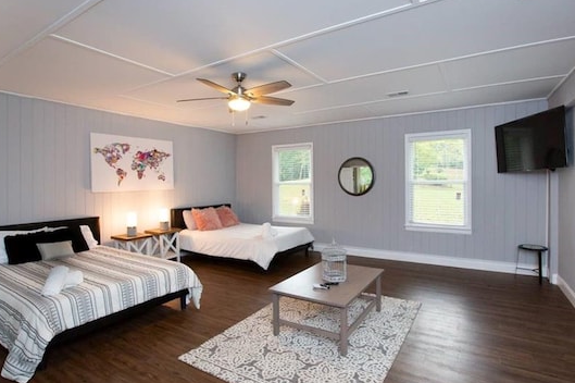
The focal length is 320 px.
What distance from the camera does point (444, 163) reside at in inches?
216

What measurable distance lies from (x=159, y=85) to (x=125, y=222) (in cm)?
261

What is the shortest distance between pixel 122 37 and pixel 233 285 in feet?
10.8

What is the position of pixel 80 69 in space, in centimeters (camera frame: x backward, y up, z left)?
(-313, 122, 205)

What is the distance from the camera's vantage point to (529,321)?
3.38 meters

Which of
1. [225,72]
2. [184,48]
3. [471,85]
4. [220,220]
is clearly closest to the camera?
[184,48]

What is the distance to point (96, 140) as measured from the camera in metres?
4.80

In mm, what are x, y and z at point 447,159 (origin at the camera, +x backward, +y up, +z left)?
(-5461, 541, -2661)

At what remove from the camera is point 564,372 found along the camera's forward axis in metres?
2.52

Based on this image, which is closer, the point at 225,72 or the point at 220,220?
the point at 225,72

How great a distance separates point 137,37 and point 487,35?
2.76 metres

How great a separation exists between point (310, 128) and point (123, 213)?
383 cm

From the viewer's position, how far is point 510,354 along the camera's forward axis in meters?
2.78

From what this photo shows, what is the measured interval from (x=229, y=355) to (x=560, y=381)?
247cm

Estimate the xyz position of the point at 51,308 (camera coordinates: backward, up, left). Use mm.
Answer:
(-2510, -916, 1856)

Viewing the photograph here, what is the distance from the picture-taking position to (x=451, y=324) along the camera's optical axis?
131 inches

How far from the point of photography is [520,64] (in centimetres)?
325

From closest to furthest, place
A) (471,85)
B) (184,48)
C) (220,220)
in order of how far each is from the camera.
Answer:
(184,48), (471,85), (220,220)

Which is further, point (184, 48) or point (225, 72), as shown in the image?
point (225, 72)

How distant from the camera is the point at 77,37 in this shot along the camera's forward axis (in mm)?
2456

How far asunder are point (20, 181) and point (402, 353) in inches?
189

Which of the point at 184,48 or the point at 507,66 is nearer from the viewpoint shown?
the point at 184,48

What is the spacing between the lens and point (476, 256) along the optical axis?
5261mm
